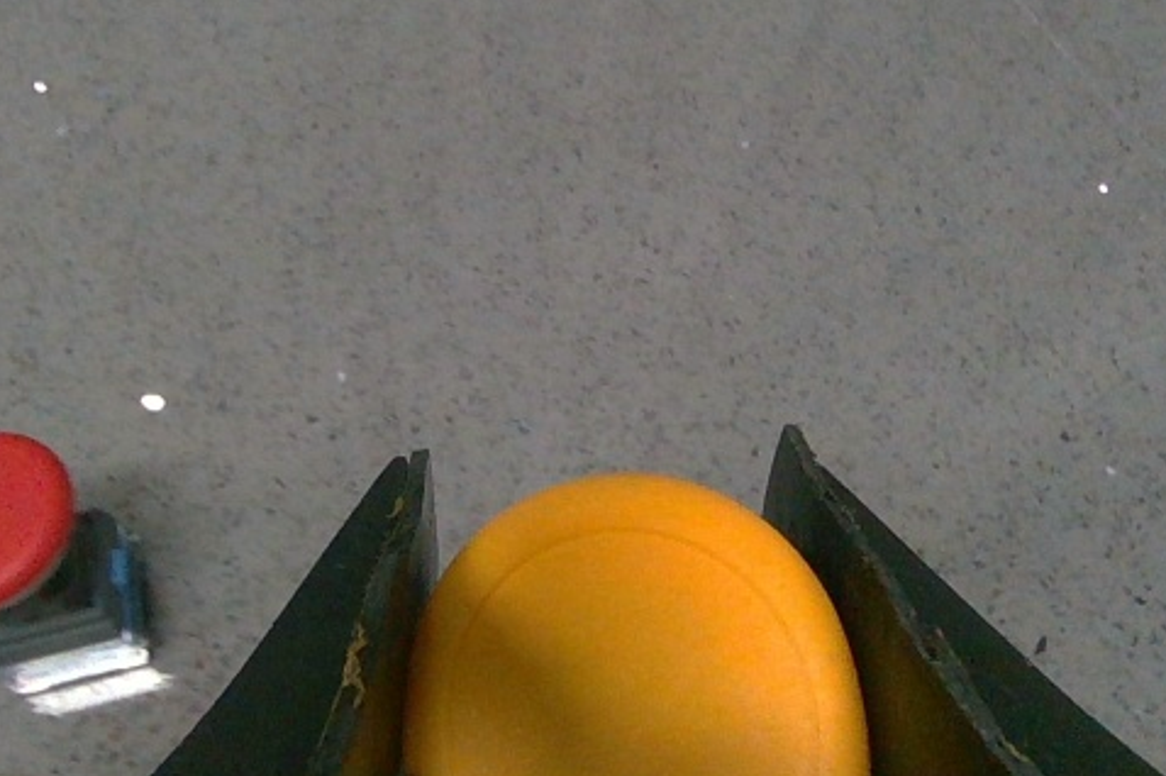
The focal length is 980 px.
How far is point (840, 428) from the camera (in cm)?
29.0
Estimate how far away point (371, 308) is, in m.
0.308
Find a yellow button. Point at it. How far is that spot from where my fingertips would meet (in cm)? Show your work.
Where the fingertips would meet: at (582, 476), depth ≈ 10.2 cm
Yellow button: at (635, 672), depth ≈ 7.5 cm
Ahead = object depth - fingertip depth = 7.5 - 10.2 = -2.7 cm
Right of the fingertips ≈ 0.2 cm
Down from the fingertips ≈ 0.9 cm
Straight-line distance = √(ahead² + right² + down²) = √((-2.7)² + 0.2² + 0.9²) = 2.9 cm
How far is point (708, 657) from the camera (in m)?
0.075
